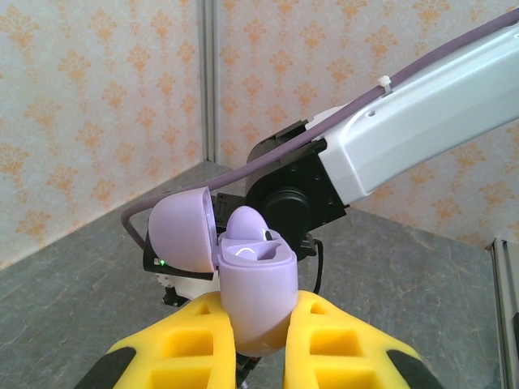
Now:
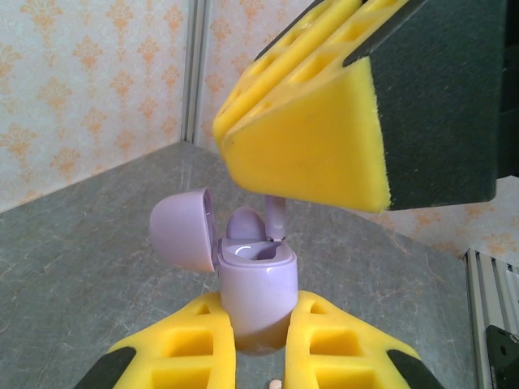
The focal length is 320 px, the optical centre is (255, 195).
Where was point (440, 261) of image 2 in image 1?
[464, 253]
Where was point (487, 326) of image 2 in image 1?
[515, 313]
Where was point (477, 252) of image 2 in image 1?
[504, 241]
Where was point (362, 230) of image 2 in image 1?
[382, 229]
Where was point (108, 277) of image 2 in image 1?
[147, 291]
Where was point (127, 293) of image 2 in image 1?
[164, 304]
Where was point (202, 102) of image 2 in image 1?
[219, 123]
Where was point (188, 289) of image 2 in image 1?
hidden
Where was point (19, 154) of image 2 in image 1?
[65, 189]
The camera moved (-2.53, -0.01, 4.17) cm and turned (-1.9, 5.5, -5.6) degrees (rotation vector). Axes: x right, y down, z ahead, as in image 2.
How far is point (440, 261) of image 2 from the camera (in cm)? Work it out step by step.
Match in image 1: (464, 253)
Lens distortion: small
Without the rotation = (464, 253) rotated by (1.9, -5.5, 5.6) degrees = (416, 257)
Disparity in x = 416 − 440 = -24 px
Pixels from centre = 416 − 255 = 161 px
Depth = (focal length × move right − pixels from centre × move ahead) ÷ disparity = (320 × (-2.53) − 161 × 4.17) ÷ (-24) = (-809.6 − 671.37) ÷ (-24) = -1480.97 ÷ (-24) = 61.7 cm
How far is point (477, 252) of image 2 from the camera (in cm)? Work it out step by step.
Match in image 1: (504, 241)
Lens distortion: small
Without the rotation = (504, 241) rotated by (1.9, -5.5, 5.6) degrees = (452, 249)
Disparity in x = 452 − 477 = -25 px
Pixels from centre = 452 − 255 = 197 px
Depth = (focal length × move right − pixels from centre × move ahead) ÷ disparity = (320 × (-2.53) − 197 × 4.17) ÷ (-25) = (-809.6 − 821.49) ÷ (-25) = -1631.09 ÷ (-25) = 65.2 cm
